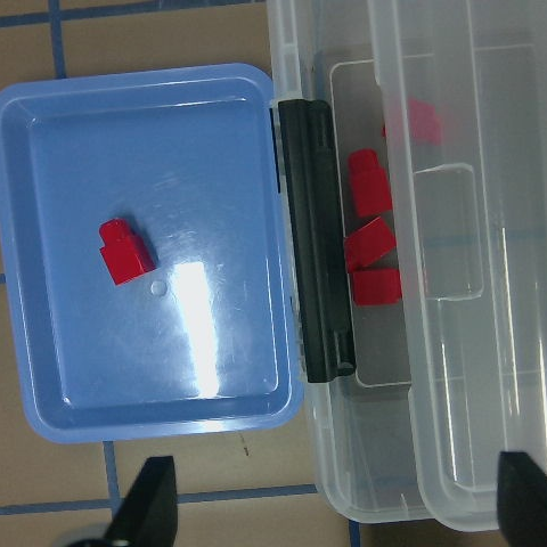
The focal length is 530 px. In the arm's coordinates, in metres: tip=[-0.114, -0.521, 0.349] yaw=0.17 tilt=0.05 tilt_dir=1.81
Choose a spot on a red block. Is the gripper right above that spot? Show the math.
Red block: pixel (125, 255)
Spot straight below the gripper: (315, 347)
Error right in the image ~ -0.166 m
Error up in the image ~ 0.059 m
Image right, in the arm's axes = (cos(yaw), sin(yaw)) = (cos(0.17), sin(0.17)) = (0.986, 0.169)
Image up, in the arm's axes = (-sin(yaw), cos(yaw)) = (-0.169, 0.986)
Move = error right * image right + error up * image up = -0.166 * (0.986, 0.169) + 0.059 * (-0.169, 0.986) = (-0.174, 0.030) m
Target = tip + move = (-0.114, -0.521) + (-0.174, 0.030) = (-0.288, -0.491) m
Length of the move = sqrt((-0.174)**2 + 0.030**2) = 0.177 m
Lined up (within 0.02 m)? 0.177 >= 0.02, so no
